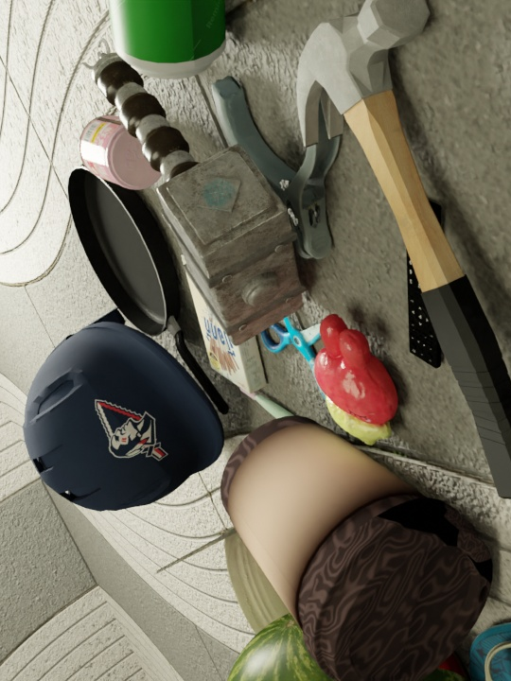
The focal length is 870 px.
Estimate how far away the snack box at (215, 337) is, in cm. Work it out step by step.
Edges: (181, 256), (252, 398)
Real size parallel to the image plane ≈ 17.0 cm
Size in pixels = sqrt((252 - 181)^2 + (398 - 256)^2) = 159 px
Depth = focal length * real size / size in pixels = 870 * 17.0 / 159 = 93.0 cm
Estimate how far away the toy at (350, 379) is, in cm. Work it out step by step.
Edges: (322, 319), (386, 438)
Real size parallel to the image plane ≈ 11.6 cm
Size in pixels = sqrt((386 - 322)^2 + (438 - 319)^2) = 135 px
Depth = focal length * real size / size in pixels = 870 * 11.6 / 135 = 74.8 cm
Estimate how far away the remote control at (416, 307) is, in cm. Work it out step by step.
Edges: (430, 199), (429, 365)
Real size parallel to the image plane ≈ 12.0 cm
Size in pixels = sqrt((430 - 429)^2 + (365 - 199)^2) = 166 px
Depth = focal length * real size / size in pixels = 870 * 12.0 / 166 = 62.9 cm
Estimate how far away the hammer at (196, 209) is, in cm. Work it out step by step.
Edges: (110, 54), (246, 340)
Real size parallel to the image plane ≈ 27.7 cm
Size in pixels = sqrt((246 - 110)^2 + (340 - 54)^2) = 317 px
Depth = focal length * real size / size in pixels = 870 * 27.7 / 317 = 76.0 cm
